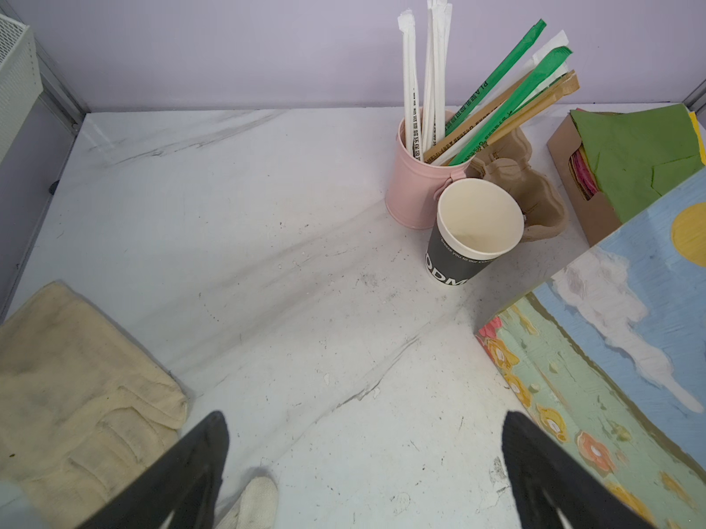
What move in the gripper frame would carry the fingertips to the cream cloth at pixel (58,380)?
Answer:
In the end effector's own frame, reaching the cream cloth at pixel (58,380) takes a move of 0.31 meters to the left, 0.15 meters down and 0.16 meters forward.
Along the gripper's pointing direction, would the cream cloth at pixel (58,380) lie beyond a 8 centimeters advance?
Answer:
yes
